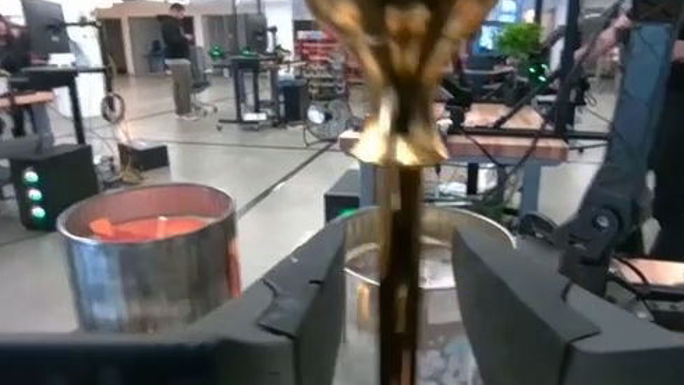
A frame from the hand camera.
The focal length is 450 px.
In terms of distance to the camera, between pixel column 283, row 254 and the candlestick holder at pixel column 397, row 129 the larger belongs to pixel column 283, row 254.
In terms of distance to the camera, between pixel column 626, row 101 and pixel column 78, row 48 the larger belongs to pixel column 78, row 48.
In terms of distance to the camera, between pixel column 296, row 189 and pixel column 42, row 292 the larger belongs to pixel column 296, row 189.
In terms of distance to the camera, between pixel column 38, row 324 and pixel column 641, row 209 the larger belongs to pixel column 38, row 324.
Going straight from pixel column 78, row 48 to the candlestick holder at pixel column 397, row 129 covers 4.21 m.
The distance of pixel column 283, row 254 from pixel column 626, row 101 is about 2.27 m.
The distance from pixel column 38, row 324 to pixel column 296, row 189 is 1.97 m.
